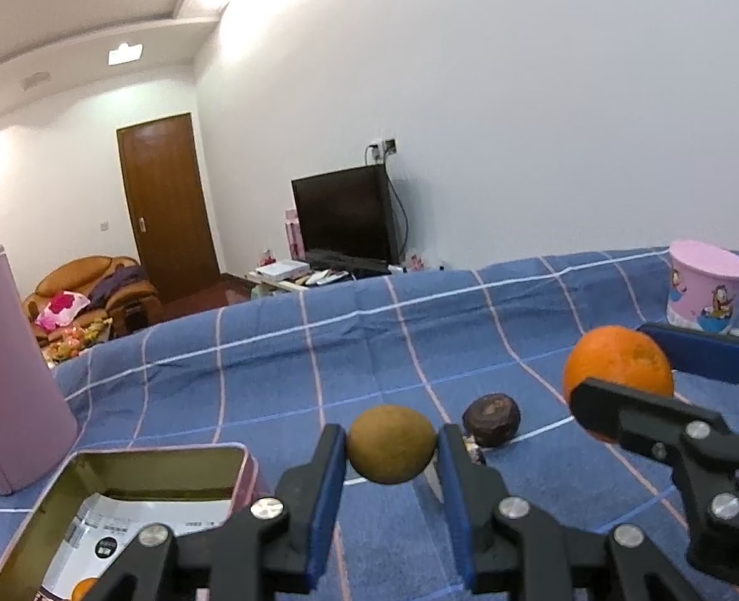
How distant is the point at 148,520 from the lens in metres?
0.19

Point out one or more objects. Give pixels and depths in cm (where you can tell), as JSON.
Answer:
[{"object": "brown-green fruit", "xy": [391, 444], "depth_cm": 10.7}, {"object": "open tin", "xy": [87, 545]}]

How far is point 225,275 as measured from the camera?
14.307 feet

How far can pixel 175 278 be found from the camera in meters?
3.97

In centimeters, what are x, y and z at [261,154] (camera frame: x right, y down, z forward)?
(-83.9, -113.2, 274.0)

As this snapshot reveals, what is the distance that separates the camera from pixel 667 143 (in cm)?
73.2

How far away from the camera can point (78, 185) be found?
3039mm

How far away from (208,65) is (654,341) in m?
4.28

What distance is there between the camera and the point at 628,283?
1.212 feet

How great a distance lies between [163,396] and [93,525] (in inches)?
6.46

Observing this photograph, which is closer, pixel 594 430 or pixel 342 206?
pixel 594 430

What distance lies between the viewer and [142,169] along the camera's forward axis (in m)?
3.51

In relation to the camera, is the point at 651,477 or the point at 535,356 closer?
the point at 651,477

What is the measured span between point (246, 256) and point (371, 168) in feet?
7.86

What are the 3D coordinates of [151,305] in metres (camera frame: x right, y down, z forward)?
(-1.833, 0.004, 2.852)

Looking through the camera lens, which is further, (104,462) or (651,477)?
(104,462)

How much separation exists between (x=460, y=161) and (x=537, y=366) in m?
1.23

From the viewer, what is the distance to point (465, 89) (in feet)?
4.02
